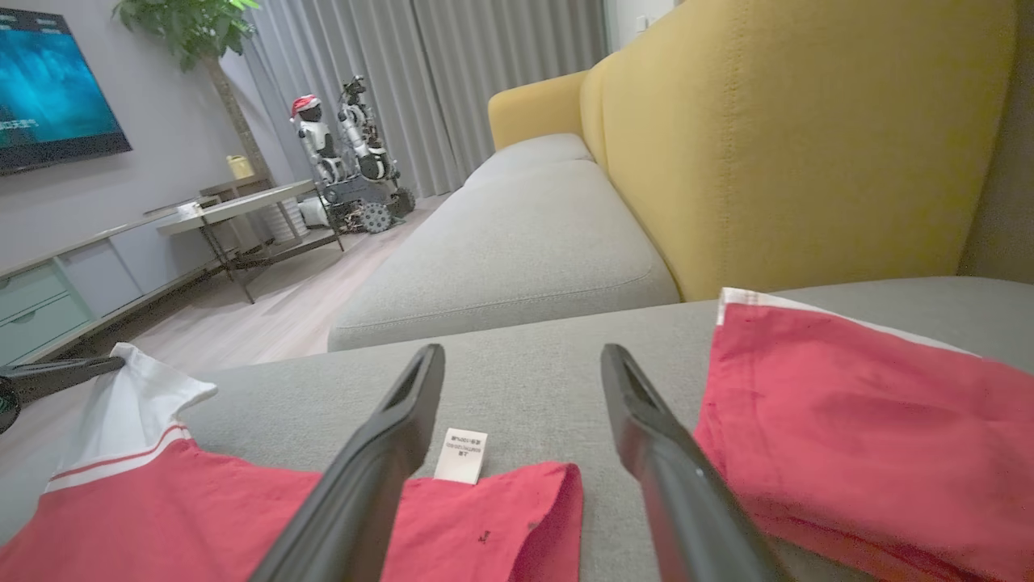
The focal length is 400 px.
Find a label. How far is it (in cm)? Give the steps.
Position in the image: (461, 454)
Endpoints: (455, 481), (465, 430)
Size in pixels = √((465 - 455)² + (481 - 430)²) = 52 px
True size ≈ 3.3 cm
Depth = focal length × true size / size in pixels = 400 × 3.3 / 52 = 25.4 cm
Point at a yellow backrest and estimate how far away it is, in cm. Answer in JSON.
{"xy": [807, 137], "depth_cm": 39.8}
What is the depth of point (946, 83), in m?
0.357
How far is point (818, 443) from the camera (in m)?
0.165
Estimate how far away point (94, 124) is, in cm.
194.4
